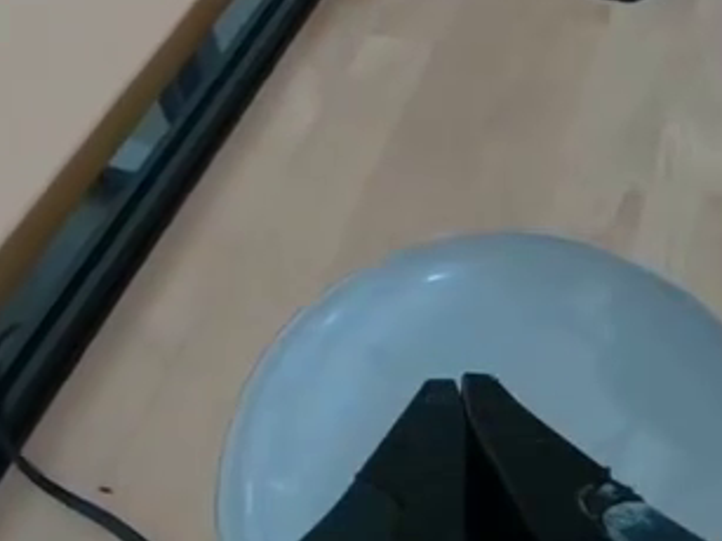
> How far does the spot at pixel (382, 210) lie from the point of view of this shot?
36.5 centimetres
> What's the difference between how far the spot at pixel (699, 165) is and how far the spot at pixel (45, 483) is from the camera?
4.8 centimetres
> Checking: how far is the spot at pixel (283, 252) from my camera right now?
35.9 centimetres
